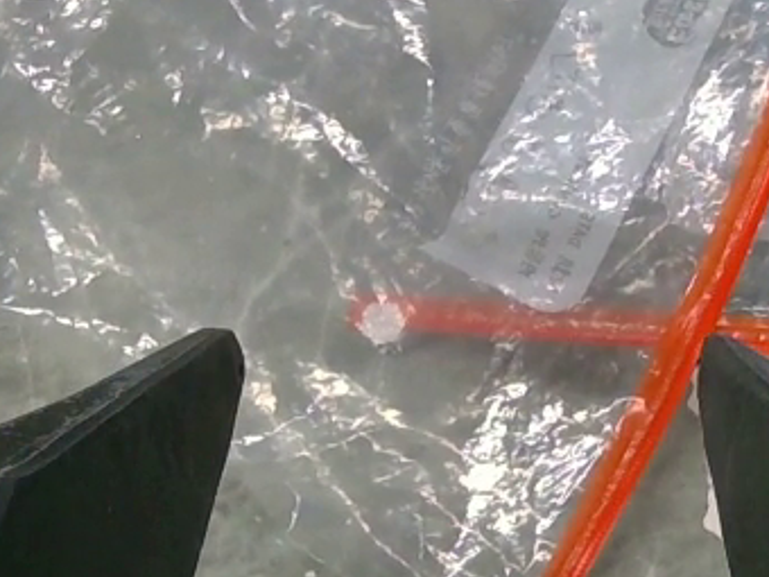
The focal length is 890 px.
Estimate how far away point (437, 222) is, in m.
0.34
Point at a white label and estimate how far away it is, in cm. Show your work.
Position in the image: (566, 161)
Edges: (524, 83), (656, 152)
Apparent span = sqrt((656 - 524)^2 + (152 - 83)^2) = 149 px
Actual span ≈ 5.5 cm
Depth = focal length * actual span / apparent span = 890 * 5.5 / 149 = 32.9 cm
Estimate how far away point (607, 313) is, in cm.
30.0
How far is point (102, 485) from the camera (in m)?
0.10
